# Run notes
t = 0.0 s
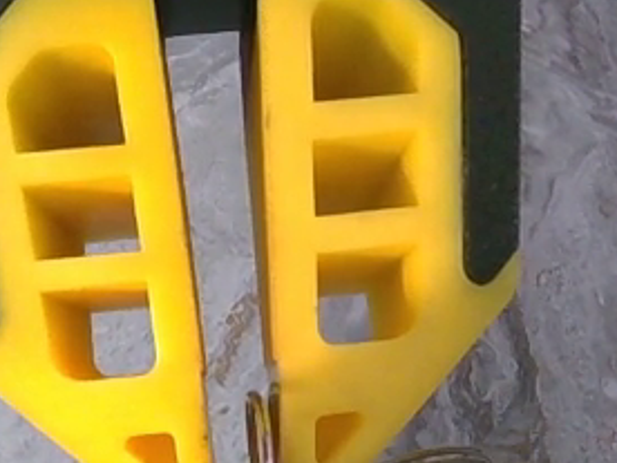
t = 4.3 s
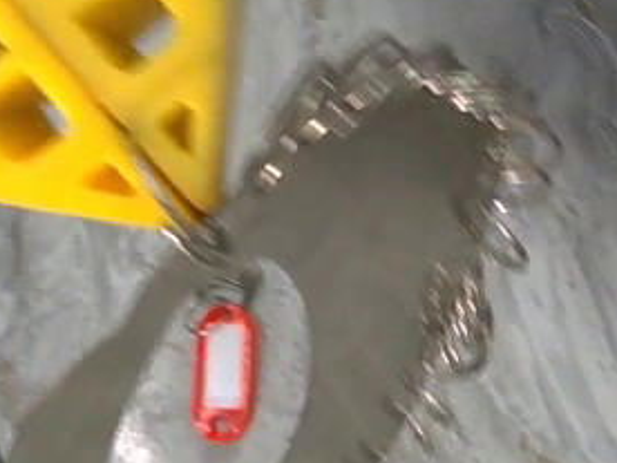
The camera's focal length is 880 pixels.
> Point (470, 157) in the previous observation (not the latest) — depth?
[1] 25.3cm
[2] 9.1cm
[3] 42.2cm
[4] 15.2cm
[2] 9.1cm
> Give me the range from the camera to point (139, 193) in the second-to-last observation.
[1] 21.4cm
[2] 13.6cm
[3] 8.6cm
[3] 8.6cm
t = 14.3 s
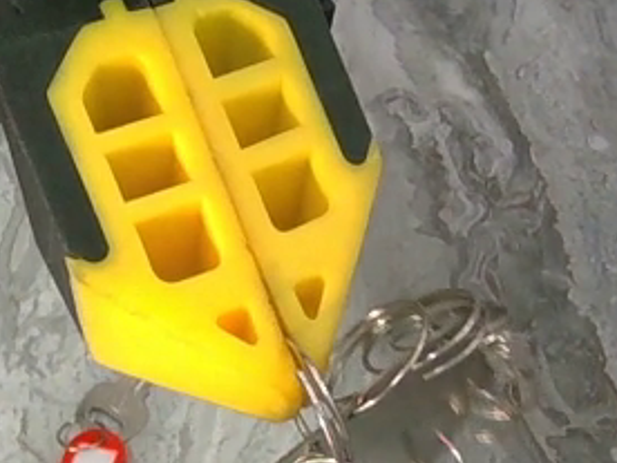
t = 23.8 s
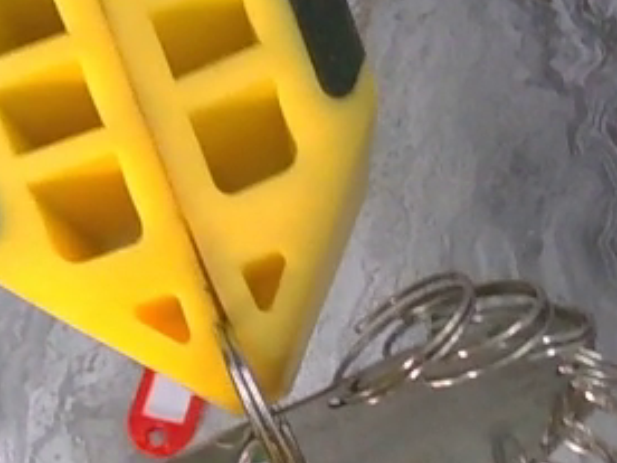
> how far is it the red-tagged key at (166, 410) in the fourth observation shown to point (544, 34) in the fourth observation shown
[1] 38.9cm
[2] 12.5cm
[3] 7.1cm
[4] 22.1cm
[4] 22.1cm
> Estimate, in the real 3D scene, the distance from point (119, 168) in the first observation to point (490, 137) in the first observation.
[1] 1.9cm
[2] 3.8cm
[2] 3.8cm
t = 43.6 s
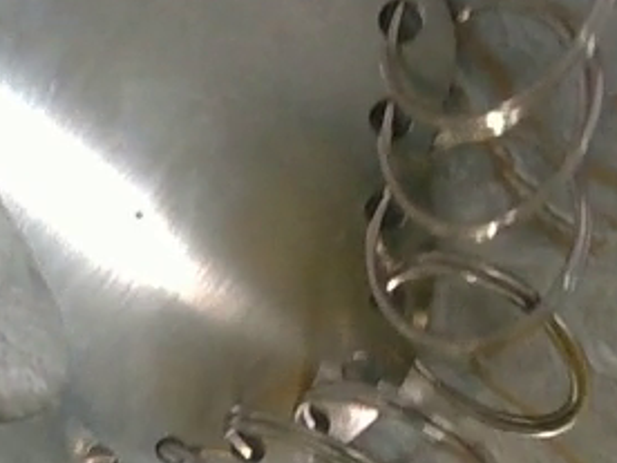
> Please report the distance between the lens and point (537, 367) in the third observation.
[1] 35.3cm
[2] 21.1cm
[1] 35.3cm
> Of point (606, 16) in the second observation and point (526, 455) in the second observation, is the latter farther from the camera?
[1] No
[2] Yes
[1] No
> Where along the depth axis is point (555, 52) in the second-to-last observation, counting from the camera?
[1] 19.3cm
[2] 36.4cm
[2] 36.4cm
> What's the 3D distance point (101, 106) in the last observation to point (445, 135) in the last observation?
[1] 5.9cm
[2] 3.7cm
[2] 3.7cm
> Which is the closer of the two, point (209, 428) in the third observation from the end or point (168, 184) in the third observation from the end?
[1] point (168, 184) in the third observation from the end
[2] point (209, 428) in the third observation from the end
[1] point (168, 184) in the third observation from the end
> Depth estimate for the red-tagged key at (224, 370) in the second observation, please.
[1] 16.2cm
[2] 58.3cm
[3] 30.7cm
[3] 30.7cm
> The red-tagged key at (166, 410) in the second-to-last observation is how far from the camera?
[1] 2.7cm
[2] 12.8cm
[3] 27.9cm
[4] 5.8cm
[3] 27.9cm
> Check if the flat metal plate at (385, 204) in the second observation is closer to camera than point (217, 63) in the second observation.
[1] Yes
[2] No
[2] No
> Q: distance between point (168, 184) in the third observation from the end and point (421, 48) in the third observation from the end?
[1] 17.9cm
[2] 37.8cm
[2] 37.8cm
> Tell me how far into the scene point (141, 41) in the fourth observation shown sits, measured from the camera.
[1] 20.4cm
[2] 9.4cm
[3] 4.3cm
[2] 9.4cm
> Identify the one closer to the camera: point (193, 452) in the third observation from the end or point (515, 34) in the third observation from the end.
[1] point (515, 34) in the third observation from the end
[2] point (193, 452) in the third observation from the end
[2] point (193, 452) in the third observation from the end
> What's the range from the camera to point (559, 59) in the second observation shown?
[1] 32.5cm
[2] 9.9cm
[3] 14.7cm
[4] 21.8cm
[1] 32.5cm
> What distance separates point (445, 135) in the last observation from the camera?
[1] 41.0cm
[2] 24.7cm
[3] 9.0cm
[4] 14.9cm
[3] 9.0cm
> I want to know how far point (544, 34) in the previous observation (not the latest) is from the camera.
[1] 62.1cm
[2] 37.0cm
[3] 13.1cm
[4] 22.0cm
[2] 37.0cm
